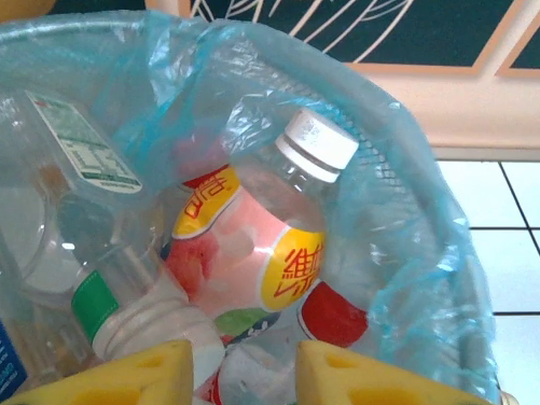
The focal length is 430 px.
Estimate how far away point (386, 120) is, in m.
0.184
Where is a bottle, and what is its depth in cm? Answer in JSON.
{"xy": [250, 227], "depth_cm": 17.3}
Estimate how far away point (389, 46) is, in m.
0.443
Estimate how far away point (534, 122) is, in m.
0.541
